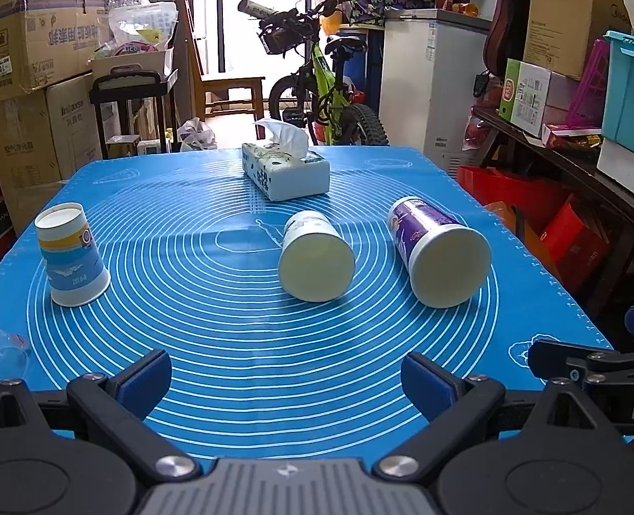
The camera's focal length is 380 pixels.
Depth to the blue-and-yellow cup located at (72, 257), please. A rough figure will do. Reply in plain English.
Depth: 294 millimetres.
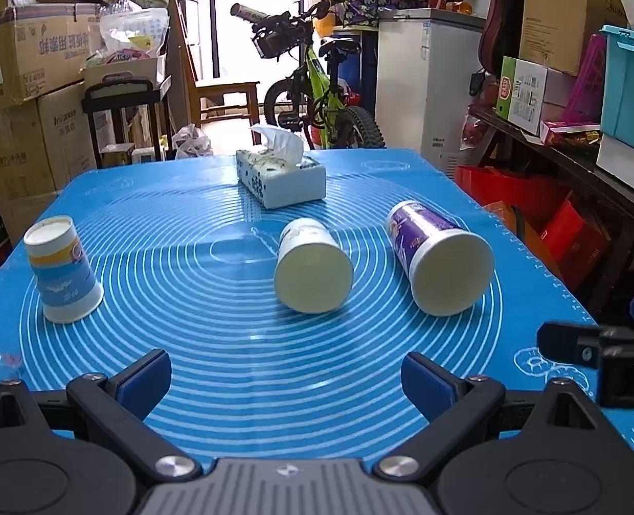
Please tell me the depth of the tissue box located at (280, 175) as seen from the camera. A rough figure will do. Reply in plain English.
475 millimetres from the camera.
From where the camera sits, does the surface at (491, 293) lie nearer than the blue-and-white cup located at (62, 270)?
no
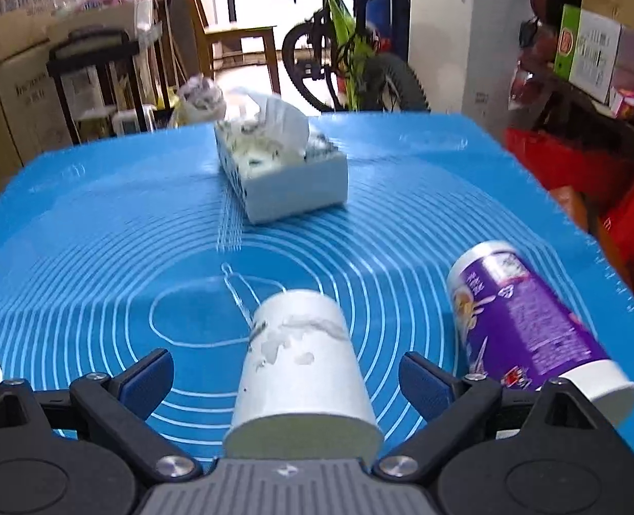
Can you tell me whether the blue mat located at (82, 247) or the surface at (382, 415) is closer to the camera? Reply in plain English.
the surface at (382, 415)
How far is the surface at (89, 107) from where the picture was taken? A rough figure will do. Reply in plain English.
That's 794 millimetres.
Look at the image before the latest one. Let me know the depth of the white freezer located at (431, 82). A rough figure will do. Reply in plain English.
Roughly 1339 millimetres.
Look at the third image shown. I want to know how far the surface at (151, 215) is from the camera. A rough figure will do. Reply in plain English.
Roughly 327 millimetres from the viewpoint.
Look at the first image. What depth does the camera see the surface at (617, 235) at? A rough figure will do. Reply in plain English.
780 millimetres.
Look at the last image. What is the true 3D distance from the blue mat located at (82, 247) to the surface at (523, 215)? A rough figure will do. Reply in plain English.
About 407 millimetres, straight-line.
